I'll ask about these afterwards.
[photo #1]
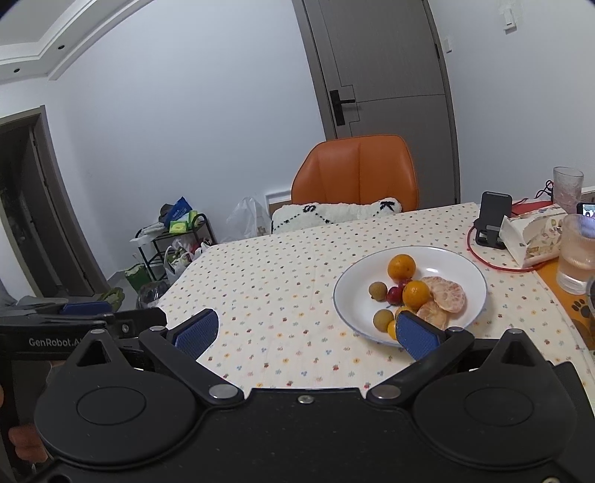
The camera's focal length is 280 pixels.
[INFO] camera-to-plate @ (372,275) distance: 0.4 meters
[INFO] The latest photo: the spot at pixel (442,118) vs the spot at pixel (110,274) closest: The spot at pixel (442,118)
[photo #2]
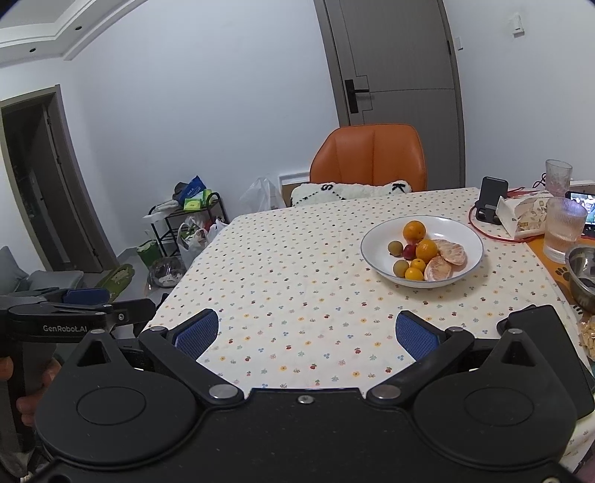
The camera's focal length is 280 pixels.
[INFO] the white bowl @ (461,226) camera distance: 0.4 meters
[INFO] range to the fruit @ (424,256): 0.4 meters
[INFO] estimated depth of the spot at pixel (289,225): 0.7 meters
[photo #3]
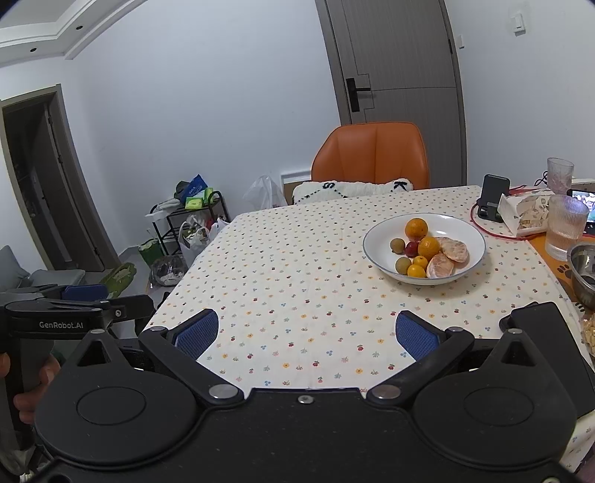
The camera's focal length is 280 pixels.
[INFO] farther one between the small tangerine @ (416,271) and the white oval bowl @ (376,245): The white oval bowl
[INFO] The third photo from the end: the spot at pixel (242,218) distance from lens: 1.8 meters
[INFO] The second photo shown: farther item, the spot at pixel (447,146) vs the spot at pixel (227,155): The spot at pixel (227,155)
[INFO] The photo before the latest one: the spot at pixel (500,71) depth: 0.9 meters
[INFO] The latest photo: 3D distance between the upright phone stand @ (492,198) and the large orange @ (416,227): 0.2 meters
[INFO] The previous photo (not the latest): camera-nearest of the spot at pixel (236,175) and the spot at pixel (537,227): The spot at pixel (537,227)
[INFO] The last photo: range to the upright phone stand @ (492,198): 0.5 meters
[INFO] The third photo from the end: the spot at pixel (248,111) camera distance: 1.7 meters
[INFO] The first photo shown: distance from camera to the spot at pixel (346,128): 1.7 meters
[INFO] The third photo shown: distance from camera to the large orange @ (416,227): 0.5 meters
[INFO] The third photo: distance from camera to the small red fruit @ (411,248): 0.4 meters
